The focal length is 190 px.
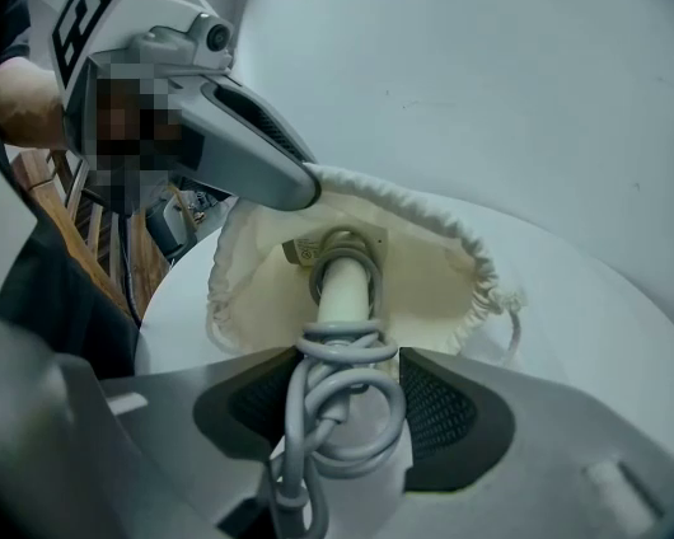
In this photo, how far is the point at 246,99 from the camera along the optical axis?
0.303ft

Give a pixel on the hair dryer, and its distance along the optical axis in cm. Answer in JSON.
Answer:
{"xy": [343, 290], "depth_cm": 10.6}

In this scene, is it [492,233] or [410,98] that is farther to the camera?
[410,98]

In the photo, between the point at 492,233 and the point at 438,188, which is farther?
the point at 438,188

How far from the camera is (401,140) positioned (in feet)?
1.282

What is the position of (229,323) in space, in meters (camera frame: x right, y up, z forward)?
(-0.078, -0.040, 0.130)

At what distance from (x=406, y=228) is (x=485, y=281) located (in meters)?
0.060

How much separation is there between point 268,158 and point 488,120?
1.191ft

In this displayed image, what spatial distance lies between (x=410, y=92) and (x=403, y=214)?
0.418 meters

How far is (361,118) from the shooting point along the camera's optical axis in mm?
464

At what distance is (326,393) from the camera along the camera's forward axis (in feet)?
0.242

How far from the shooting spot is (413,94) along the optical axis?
0.961 feet

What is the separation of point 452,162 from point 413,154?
0.105 metres

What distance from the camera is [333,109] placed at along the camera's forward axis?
55.1 cm

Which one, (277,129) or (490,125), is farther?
(490,125)

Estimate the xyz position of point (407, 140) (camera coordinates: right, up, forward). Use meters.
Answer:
(0.163, 0.304, 0.375)

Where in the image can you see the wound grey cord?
[336,422]

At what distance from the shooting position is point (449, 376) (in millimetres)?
57

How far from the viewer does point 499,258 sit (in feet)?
0.626
